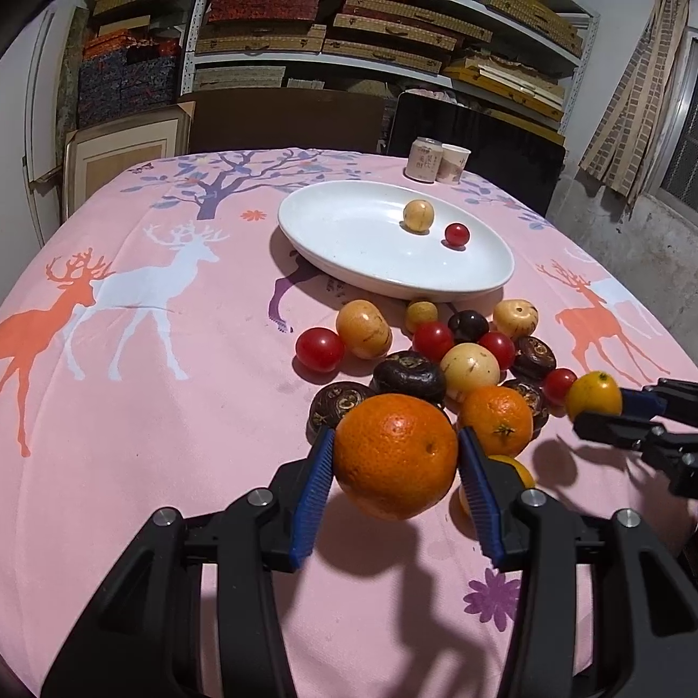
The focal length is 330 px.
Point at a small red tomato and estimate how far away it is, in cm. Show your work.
Location: (318, 345)
Edge pixels: (297, 338), (341, 360)
Span in pixels = √((341 − 297)² + (360 − 338)²) = 49 px
Actual span ≈ 3.1 cm
Distance = focal length × actual span ÷ span in pixels = 330 × 3.1 ÷ 49 = 20.9 cm
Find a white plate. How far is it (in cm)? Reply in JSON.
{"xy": [345, 226], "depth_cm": 35.8}
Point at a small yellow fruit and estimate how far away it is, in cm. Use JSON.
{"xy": [595, 391], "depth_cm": 16.1}
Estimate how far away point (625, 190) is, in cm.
111.3
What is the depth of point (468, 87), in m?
1.175
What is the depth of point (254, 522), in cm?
6.6
